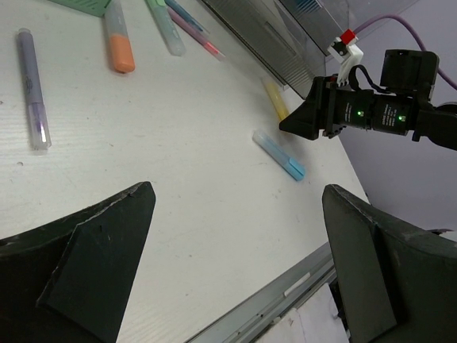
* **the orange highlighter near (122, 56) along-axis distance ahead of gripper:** 22.4 centimeters
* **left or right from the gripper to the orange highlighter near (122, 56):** Left
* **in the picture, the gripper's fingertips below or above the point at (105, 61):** Below
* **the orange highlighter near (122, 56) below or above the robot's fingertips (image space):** Above
